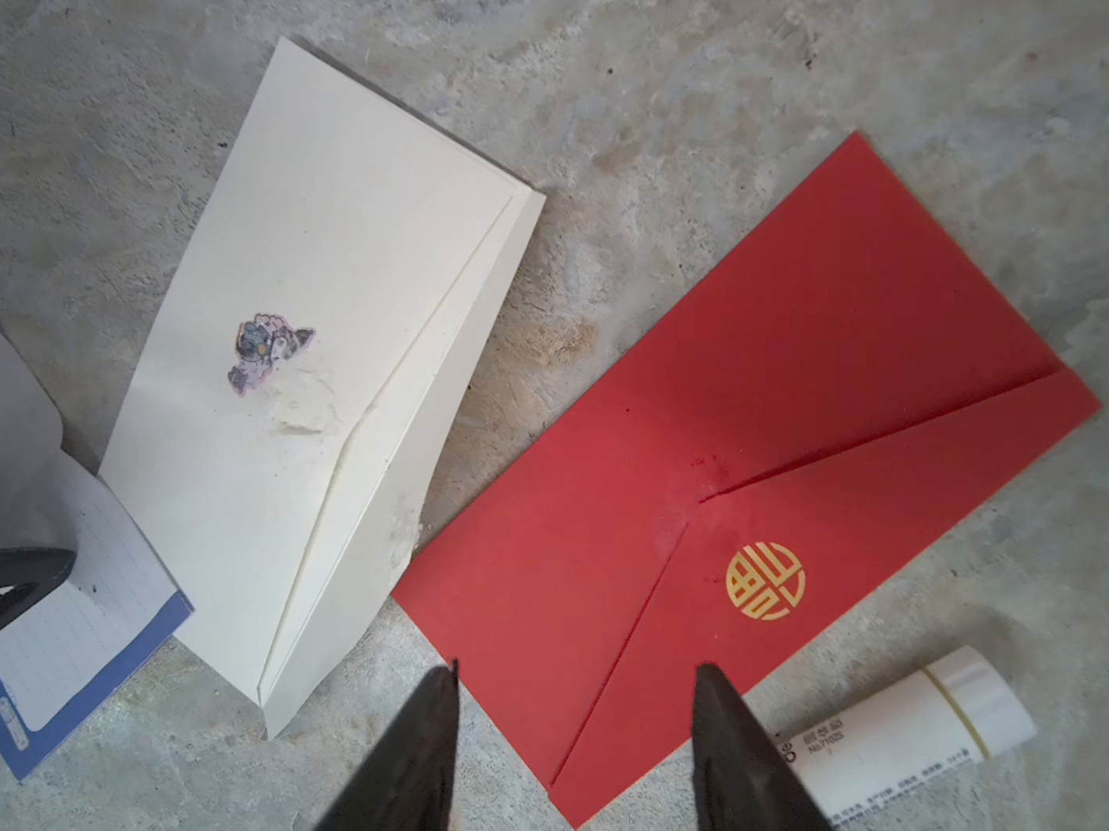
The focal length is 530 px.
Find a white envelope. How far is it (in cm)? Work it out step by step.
Position in the image: (361, 236)
Opposite edges: (189, 647), (423, 123)
Span in the image = sqrt((423 - 189)**2 + (647 - 123)**2) = 574 px
True span ~ 22.0 cm
Distance = focal length * true span / span in the image = 530 * 22.0 / 574 = 20.3 cm
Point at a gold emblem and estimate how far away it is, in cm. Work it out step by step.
Position in the image: (764, 580)
Opposite edges: (726, 581), (805, 581)
Span in the image = 805 - 726 = 79 px
True span ~ 2.6 cm
Distance = focal length * true span / span in the image = 530 * 2.6 / 79 = 17.4 cm
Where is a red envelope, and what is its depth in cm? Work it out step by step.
Position in the image: (843, 390)
Opposite edges: (487, 712), (977, 270)
Span in the image = sqrt((977 - 487)**2 + (712 - 270)**2) = 660 px
True span ~ 22.0 cm
Distance = focal length * true span / span in the image = 530 * 22.0 / 660 = 17.7 cm
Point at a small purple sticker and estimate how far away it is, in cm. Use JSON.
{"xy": [271, 341], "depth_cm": 21.0}
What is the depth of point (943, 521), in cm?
17.1
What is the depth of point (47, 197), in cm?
22.5
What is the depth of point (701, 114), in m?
0.18
